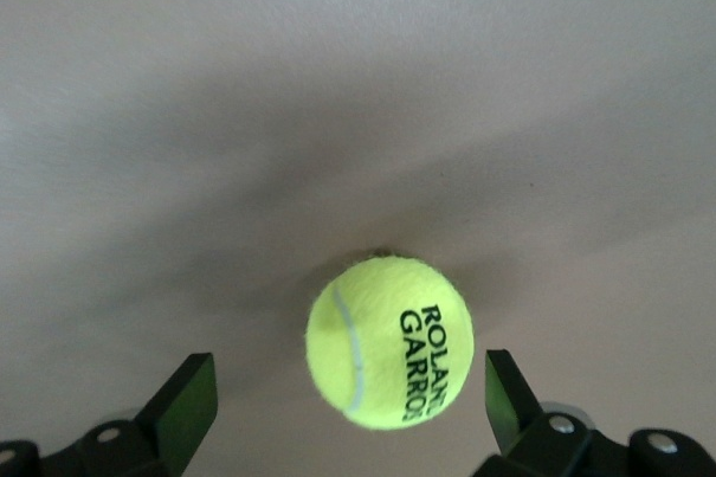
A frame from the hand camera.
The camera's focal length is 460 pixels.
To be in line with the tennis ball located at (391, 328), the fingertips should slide 14mm to the right.
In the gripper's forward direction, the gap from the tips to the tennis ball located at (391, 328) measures 7mm.
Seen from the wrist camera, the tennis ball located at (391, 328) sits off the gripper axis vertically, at 9mm up.
